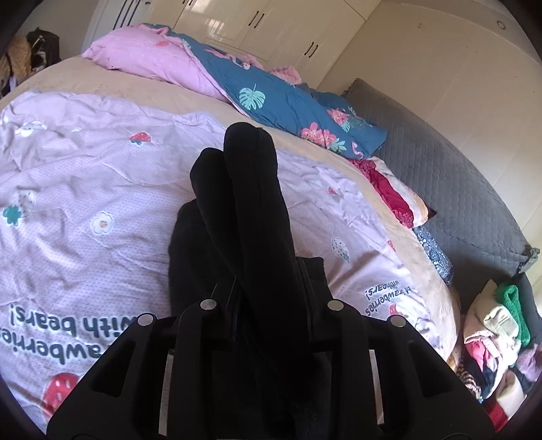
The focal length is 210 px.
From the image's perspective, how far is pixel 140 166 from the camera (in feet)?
0.996

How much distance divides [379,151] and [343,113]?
0.530 m

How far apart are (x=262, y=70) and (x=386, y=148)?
108.5cm

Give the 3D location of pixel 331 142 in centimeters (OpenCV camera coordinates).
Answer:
(30.9, -37.2, 99.1)

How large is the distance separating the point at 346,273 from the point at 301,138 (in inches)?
29.76

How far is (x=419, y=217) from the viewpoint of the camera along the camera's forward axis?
95.7 cm

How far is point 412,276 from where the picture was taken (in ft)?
1.715

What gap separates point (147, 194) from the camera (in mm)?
270

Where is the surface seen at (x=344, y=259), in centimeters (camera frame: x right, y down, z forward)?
(15.4, 9.3, 41.2)

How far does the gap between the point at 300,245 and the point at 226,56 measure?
934 mm

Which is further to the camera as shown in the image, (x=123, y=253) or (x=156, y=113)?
(x=156, y=113)

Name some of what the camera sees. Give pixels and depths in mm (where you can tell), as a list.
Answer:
- pink strawberry quilt (84, 189)
- grey quilted headboard (451, 189)
- blue floral duvet (288, 97): 800 mm

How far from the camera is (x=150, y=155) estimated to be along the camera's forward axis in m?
0.330

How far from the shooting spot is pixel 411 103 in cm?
135.0

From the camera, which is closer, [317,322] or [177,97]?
[317,322]

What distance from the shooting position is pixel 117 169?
26.8 centimetres

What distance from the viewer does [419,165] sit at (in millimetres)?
1148

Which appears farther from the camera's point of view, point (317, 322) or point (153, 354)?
point (317, 322)
